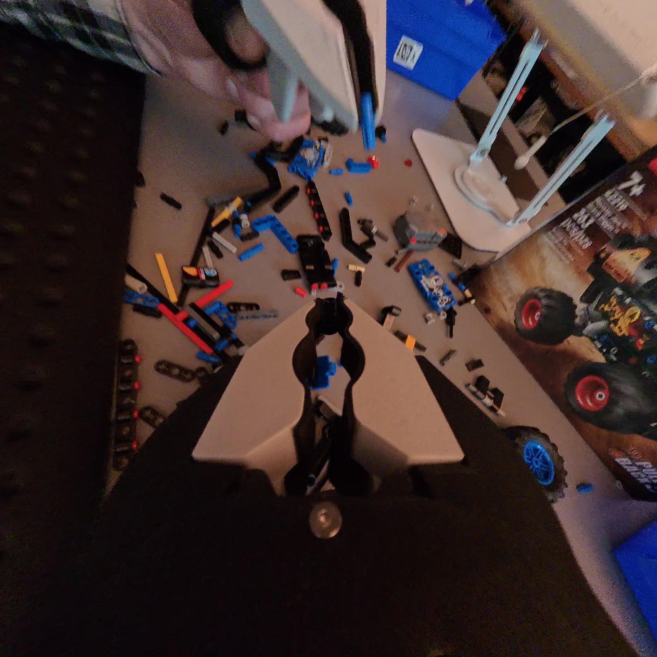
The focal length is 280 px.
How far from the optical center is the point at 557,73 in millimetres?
1455

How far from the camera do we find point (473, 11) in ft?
1.699

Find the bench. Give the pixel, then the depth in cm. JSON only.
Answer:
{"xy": [376, 195], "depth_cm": 32.6}

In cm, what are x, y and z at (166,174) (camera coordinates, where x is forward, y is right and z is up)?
(23.1, -13.6, 13.0)

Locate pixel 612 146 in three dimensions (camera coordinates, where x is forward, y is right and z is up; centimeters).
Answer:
(136.6, 140.5, 89.9)

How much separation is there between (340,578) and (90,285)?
190 mm

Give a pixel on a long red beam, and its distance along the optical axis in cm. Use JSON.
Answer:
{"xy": [184, 327], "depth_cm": 18.0}

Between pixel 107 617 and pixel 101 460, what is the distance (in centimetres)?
13.0

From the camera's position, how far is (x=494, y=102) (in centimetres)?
63.0

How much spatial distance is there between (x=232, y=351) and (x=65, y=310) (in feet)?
0.292

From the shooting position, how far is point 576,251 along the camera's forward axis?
221 millimetres

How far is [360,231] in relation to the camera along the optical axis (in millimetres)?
289

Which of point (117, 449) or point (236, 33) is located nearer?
point (236, 33)

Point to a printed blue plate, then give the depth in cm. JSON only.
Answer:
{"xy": [432, 284], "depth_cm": 27.6}

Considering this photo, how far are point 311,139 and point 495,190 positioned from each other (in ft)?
0.972

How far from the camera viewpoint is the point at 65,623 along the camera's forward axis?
41 mm

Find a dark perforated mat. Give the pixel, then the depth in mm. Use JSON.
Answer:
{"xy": [60, 220], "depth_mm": 164}

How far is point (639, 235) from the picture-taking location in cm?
19.2

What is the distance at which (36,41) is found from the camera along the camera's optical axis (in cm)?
21.0

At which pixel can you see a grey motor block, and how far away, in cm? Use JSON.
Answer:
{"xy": [416, 231], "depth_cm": 28.5}

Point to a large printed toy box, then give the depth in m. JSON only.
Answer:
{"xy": [586, 320], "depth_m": 0.233}

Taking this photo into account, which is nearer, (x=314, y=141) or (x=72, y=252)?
(x=72, y=252)

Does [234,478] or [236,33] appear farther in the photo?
[236,33]
